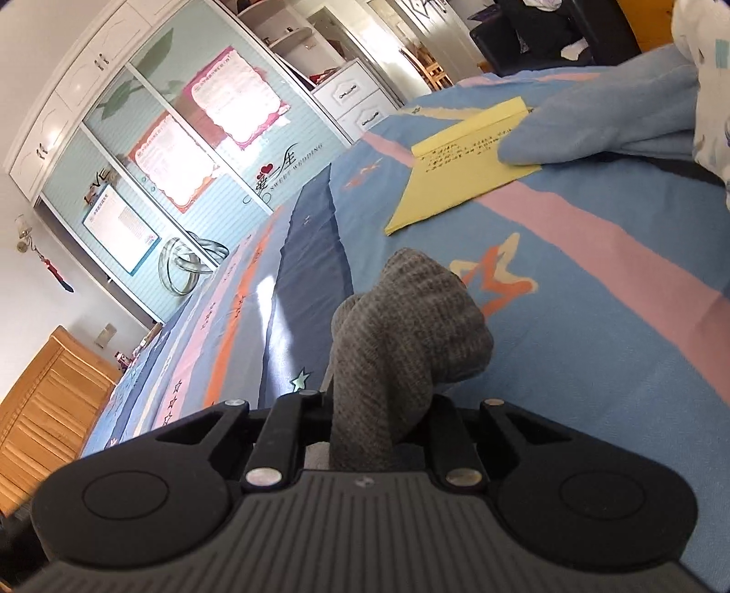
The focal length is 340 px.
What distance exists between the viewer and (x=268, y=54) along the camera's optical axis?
1768 millimetres

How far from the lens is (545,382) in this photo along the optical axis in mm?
162

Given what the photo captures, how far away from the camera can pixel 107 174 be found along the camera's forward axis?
186.6 cm

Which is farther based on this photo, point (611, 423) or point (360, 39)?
point (360, 39)

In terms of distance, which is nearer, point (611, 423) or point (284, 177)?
point (611, 423)

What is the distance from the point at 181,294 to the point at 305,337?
2.444 metres

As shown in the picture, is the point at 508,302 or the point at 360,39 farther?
the point at 360,39

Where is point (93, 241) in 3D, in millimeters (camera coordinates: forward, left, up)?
(2038, 2175, 439)

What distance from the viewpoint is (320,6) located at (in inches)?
122.78

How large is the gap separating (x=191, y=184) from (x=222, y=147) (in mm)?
344

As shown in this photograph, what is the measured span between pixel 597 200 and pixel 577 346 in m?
0.134

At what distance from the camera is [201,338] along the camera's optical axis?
0.762 meters

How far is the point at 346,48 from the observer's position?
3.340m

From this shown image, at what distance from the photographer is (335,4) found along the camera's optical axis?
325.9 centimetres

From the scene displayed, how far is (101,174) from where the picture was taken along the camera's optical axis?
6.078 feet

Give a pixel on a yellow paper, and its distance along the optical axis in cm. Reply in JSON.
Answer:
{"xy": [461, 174], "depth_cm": 40.0}

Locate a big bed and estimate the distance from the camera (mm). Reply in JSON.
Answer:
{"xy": [616, 329], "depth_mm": 149}

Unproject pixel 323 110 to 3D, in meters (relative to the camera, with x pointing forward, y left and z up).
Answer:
(2.021, 0.285, 1.240)

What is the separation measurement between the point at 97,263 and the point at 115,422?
6.073ft

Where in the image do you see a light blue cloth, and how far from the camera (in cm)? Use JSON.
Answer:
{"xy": [602, 128], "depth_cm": 21.3}
